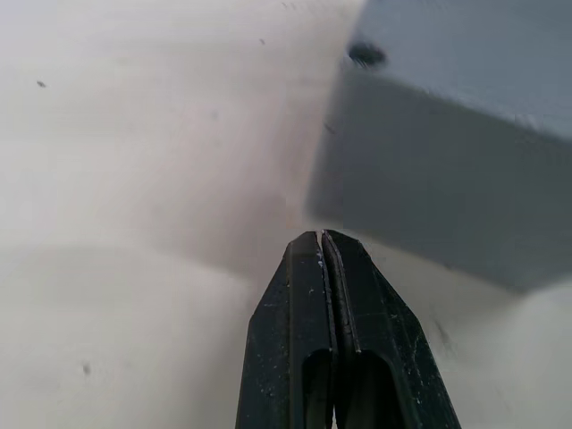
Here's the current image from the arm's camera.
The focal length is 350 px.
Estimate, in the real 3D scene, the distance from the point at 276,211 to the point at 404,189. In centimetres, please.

3.8cm

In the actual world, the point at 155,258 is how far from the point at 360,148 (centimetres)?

6.1cm

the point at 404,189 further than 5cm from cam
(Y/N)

Y

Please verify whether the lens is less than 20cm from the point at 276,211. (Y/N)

Y

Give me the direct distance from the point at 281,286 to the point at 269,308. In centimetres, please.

0.6cm

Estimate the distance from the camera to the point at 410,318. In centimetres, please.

6.3cm

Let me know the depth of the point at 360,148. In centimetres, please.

7.8cm

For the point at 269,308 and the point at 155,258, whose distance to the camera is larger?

the point at 155,258

